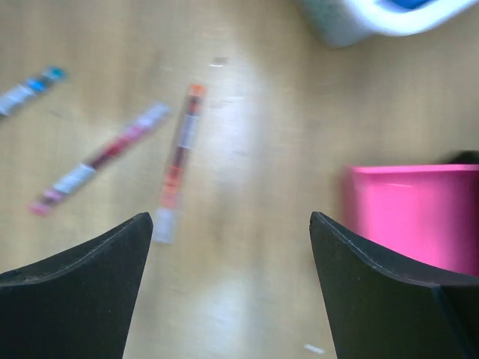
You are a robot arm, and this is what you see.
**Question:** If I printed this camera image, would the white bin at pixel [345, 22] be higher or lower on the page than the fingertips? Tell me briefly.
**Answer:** In the camera image, the white bin at pixel [345, 22] appears higher than the fingertips.

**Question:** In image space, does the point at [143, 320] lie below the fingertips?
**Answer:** Yes.

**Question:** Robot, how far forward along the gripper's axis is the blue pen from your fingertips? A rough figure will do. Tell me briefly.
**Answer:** Still 13 cm.

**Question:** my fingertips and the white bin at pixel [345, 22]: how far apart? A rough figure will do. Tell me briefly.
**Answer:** approx 19 cm

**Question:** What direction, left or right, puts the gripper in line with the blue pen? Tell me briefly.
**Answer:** Easy: left.

